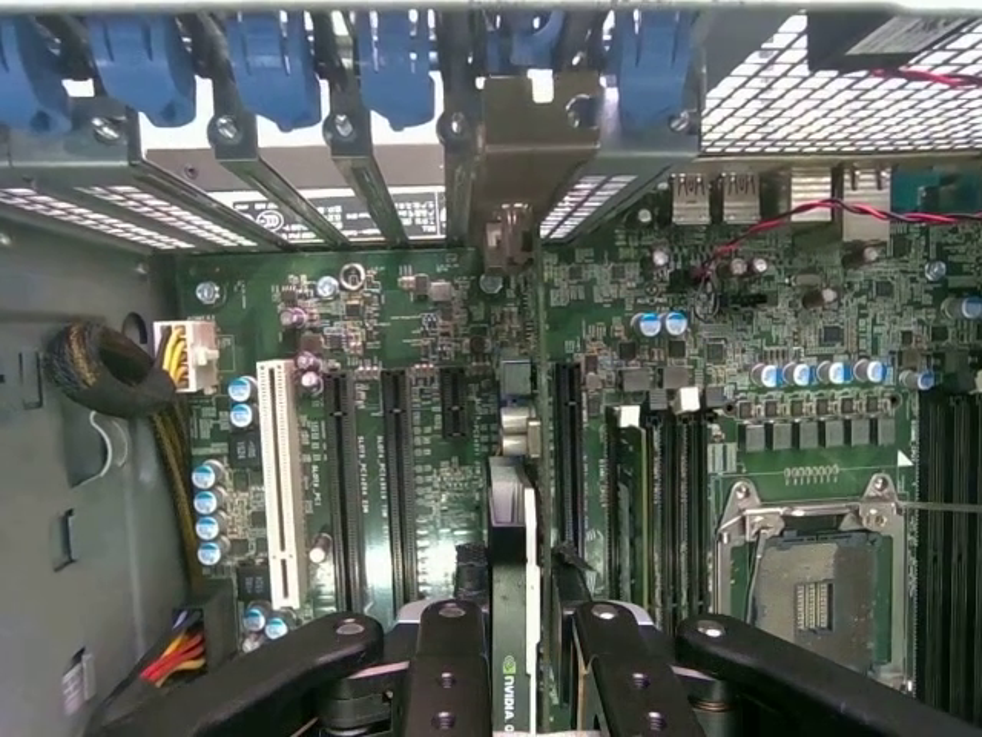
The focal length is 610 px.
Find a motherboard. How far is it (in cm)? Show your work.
Pixel: (724, 461)
Opposite edges: (192, 403), (936, 453)
Size in pixels = √((936 − 192)² + (453 − 403)²) = 746 px
Actual size ≈ 28.0 cm
Distance = focal length × actual size / size in pixels = 610 × 28.0 / 746 = 22.9 cm
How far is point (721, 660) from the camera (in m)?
0.095
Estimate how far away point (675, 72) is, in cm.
9.8
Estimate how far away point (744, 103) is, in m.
0.142
